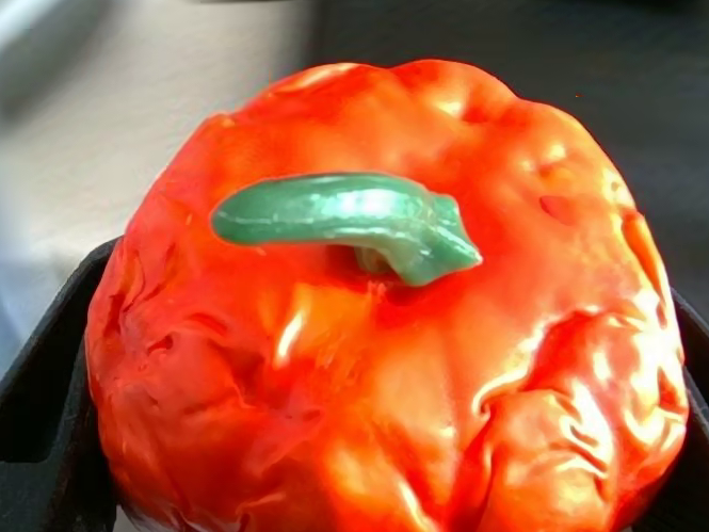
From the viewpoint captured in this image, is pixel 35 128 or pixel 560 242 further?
pixel 35 128

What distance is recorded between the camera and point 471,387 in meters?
0.066

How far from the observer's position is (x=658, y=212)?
0.306m

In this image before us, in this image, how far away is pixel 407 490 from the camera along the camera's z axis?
0.062 metres

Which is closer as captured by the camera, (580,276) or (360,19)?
(580,276)

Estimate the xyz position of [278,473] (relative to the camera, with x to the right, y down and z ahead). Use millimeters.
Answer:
(-7, 19, 62)

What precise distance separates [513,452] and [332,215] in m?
0.028

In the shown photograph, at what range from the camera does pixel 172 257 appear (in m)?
0.074

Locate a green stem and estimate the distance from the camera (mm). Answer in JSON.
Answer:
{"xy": [357, 219], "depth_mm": 66}

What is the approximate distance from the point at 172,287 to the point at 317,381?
0.064ft

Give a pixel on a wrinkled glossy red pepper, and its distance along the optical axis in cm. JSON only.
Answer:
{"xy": [389, 373], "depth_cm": 6.5}

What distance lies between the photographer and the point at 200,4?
37.6cm

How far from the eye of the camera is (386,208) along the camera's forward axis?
0.066 meters

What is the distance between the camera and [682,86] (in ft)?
1.183

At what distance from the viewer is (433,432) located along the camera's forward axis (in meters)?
0.063

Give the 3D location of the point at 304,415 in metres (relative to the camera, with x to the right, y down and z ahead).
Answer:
(-0.005, 0.014, 0.063)

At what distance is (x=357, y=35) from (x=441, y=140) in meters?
0.300
